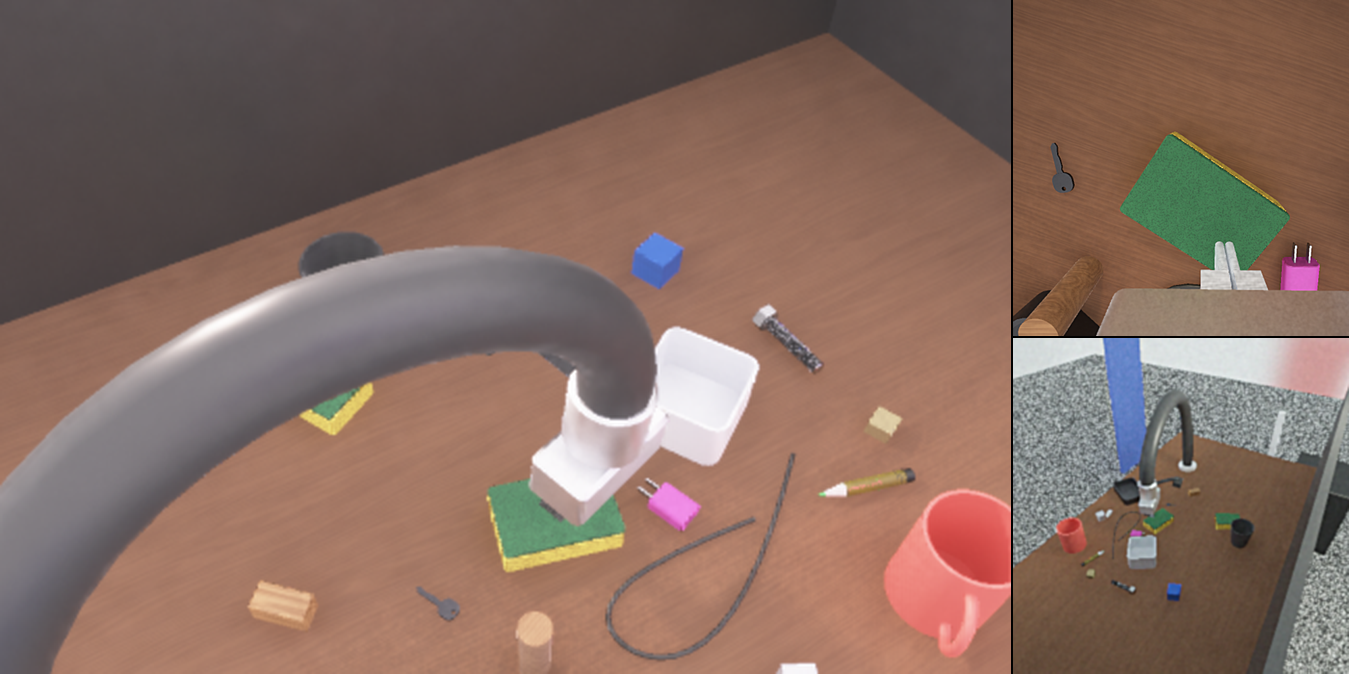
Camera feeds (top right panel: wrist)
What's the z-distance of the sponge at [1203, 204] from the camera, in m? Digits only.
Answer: 0.194
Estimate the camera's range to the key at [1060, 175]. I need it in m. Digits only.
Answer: 0.232
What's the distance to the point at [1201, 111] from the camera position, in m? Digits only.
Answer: 0.211
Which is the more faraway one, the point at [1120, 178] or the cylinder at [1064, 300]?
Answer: point at [1120, 178]
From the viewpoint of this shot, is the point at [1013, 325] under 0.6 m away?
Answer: Yes.
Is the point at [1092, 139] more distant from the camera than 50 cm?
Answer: No.
